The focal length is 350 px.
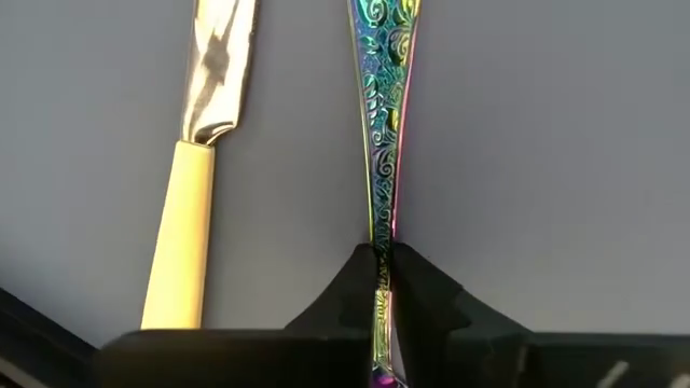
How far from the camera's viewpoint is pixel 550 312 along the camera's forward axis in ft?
0.310

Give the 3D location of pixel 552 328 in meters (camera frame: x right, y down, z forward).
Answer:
(0.057, 0.036, 0.097)

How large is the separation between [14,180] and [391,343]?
0.120m

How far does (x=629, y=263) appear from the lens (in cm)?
8.7

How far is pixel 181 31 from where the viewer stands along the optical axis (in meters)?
0.082

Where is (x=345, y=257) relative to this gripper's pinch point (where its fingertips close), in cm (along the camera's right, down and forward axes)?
(-1.1, -0.3, -1.2)

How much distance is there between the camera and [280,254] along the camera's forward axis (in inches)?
3.89

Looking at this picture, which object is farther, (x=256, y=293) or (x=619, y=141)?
(x=256, y=293)

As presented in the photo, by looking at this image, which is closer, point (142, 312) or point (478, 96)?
point (478, 96)

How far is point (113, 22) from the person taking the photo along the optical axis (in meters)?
0.083

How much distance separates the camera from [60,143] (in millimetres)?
95

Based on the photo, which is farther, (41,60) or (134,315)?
(134,315)

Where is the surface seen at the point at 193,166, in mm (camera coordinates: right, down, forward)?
(-41, -8, 93)

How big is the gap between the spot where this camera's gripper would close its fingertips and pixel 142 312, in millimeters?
79

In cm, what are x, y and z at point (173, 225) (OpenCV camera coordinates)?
(-4.9, 0.8, 9.8)

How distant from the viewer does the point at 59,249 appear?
0.107 meters

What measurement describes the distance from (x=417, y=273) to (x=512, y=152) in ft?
0.119

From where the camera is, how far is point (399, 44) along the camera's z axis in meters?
0.076

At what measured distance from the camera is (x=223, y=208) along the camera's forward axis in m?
0.097

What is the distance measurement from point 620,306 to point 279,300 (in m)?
0.093

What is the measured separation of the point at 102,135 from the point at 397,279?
87mm

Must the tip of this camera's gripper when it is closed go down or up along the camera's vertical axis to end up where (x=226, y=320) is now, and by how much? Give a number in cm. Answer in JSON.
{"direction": "down", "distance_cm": 2.0}

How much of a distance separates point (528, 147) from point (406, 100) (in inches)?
1.21

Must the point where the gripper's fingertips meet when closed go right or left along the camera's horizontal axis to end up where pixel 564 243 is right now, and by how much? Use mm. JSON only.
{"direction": "right", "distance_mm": 45}
